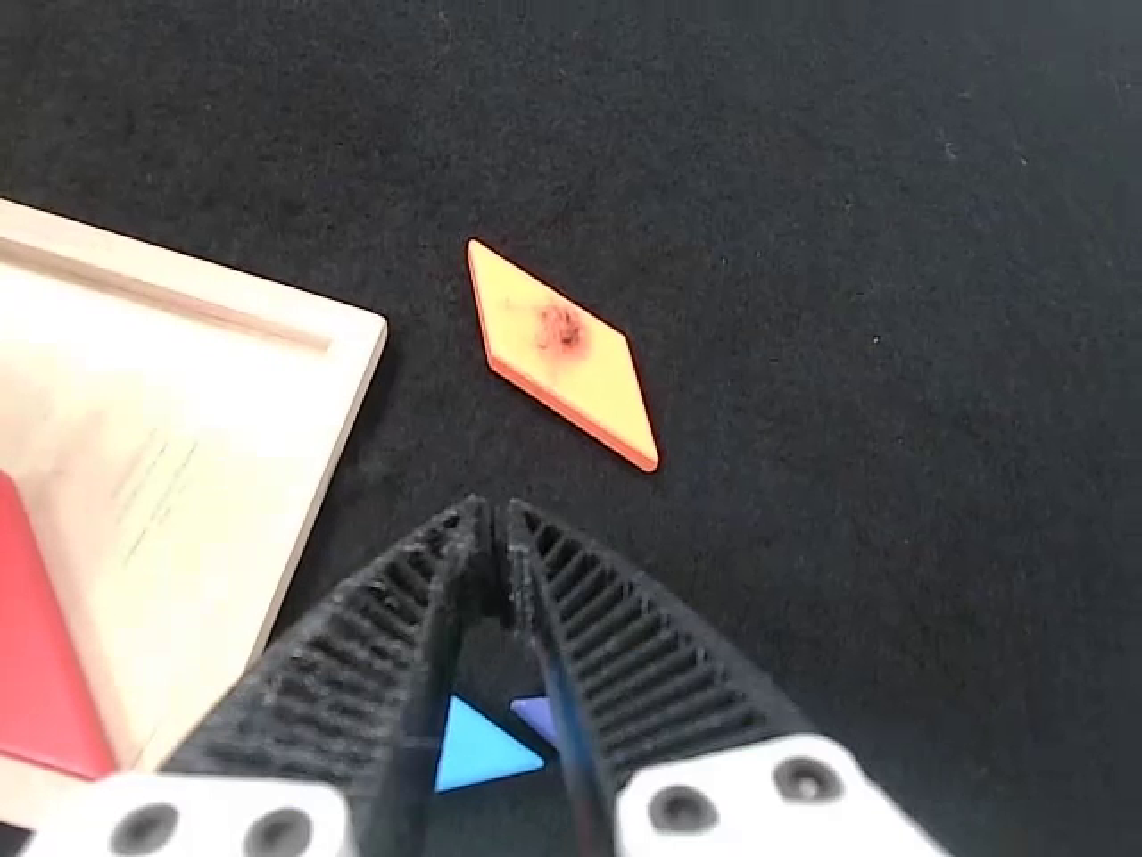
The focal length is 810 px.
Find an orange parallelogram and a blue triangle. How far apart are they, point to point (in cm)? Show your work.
Orange parallelogram: at (561, 354), depth ≈ 20.1 cm
Blue triangle: at (479, 745), depth ≈ 15.8 cm
Gap in the image plane ≈ 8.1 cm
Depth gap = 20.1 − 15.8 = 4.3 cm
Distance = √(gap in the image plane² + depth gap²) = √(8.1² + 4.3²) = 9.2 cm
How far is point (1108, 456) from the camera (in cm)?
22.6
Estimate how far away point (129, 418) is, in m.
0.184
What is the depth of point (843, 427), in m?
0.216
